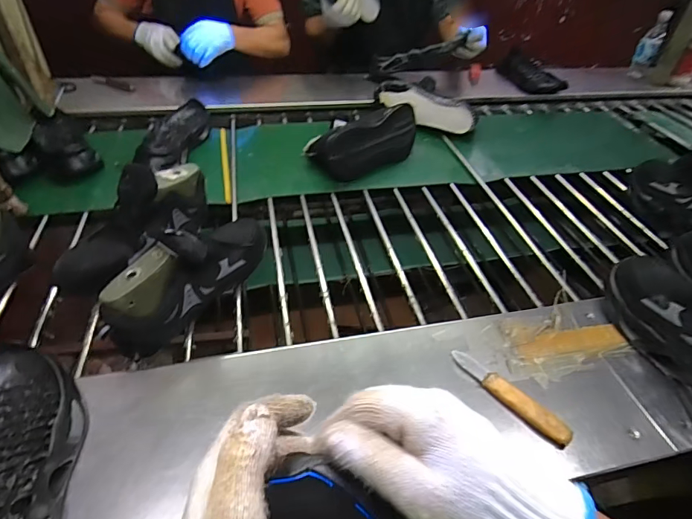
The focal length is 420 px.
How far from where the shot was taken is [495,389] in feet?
1.756

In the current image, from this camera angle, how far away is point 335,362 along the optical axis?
1.819ft

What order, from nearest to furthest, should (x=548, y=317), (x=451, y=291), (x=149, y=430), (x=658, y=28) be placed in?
(x=149, y=430)
(x=548, y=317)
(x=451, y=291)
(x=658, y=28)

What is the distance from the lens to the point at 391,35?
5.194ft

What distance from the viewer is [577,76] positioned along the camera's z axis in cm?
135.3

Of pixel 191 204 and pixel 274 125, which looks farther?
pixel 274 125

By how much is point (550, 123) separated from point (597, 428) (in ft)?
3.423

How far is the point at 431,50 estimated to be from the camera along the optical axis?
50.25 inches

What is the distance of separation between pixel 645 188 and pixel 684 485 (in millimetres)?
586

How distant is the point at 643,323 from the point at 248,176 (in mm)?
780

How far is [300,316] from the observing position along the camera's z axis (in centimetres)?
106.6

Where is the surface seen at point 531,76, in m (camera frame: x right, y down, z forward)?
(0.607, -0.600, 1.371)

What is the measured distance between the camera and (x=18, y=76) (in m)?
0.969

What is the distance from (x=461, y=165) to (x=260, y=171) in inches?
19.36

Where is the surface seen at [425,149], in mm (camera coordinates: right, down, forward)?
(209, -288, 1094)

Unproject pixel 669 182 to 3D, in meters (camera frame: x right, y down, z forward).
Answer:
(0.674, -0.161, 0.874)

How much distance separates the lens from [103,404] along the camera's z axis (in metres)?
0.499

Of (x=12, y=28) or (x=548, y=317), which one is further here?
(x=12, y=28)

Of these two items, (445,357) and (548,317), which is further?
(548,317)

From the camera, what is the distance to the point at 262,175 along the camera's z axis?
95.2 centimetres

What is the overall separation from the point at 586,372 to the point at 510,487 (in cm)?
42.1

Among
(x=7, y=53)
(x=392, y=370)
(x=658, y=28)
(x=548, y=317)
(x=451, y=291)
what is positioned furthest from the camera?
(x=658, y=28)

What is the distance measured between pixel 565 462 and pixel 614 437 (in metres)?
0.075
